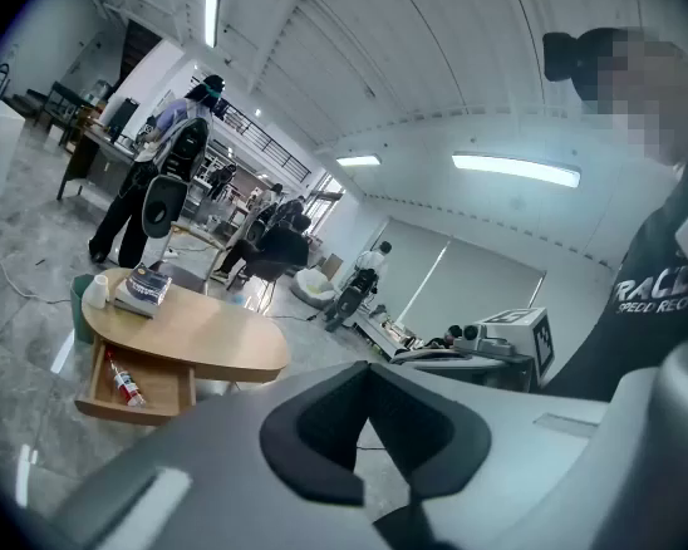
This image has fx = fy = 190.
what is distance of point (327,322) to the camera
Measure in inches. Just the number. 122.9
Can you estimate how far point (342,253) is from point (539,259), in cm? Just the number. 430.6
